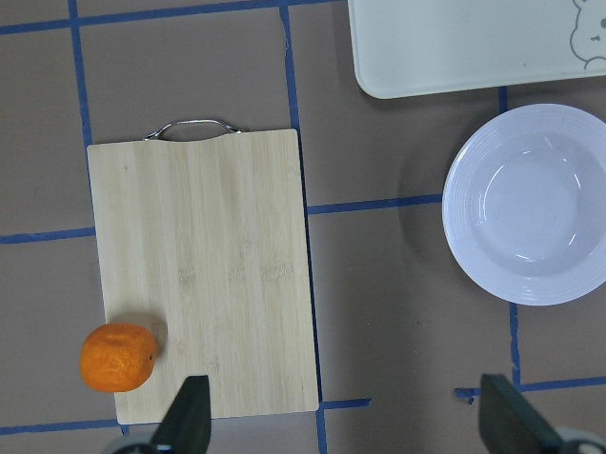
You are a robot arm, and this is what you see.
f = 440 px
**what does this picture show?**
a top-down view of a dark surface with a grid of blue lines, holding a wooden board, a round orange object, a white plate and part of a white tray.

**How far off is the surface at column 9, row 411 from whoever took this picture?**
Somewhere near 54.4 cm.

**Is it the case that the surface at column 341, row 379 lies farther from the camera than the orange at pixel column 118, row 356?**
Yes.

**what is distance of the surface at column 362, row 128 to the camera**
Roughly 51.0 cm from the viewpoint.

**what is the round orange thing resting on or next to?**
it's at the lower left edge of the wooden board, partly over it.

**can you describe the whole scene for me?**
a pale wooden board with a metal handle lies on a dark grey surface marked with blue lines, with a round orange object at its lower left edge. a white round dish sits on the right, and a white tray with a little animal drawing is partly visible at the top. two dark gripper fingers poke in from the bottom edge, and they aren't holding anything.

